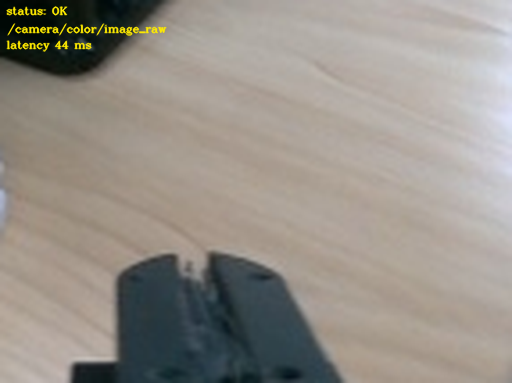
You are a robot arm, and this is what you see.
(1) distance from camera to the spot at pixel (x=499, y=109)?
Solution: 11.5 in
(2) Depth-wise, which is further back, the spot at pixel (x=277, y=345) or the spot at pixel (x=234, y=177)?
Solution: the spot at pixel (x=234, y=177)
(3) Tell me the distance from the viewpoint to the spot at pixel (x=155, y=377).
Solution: 3.0 in
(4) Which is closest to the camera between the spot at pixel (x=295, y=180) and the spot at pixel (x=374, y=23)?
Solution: the spot at pixel (x=295, y=180)
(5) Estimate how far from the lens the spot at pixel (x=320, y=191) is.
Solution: 10.2 in
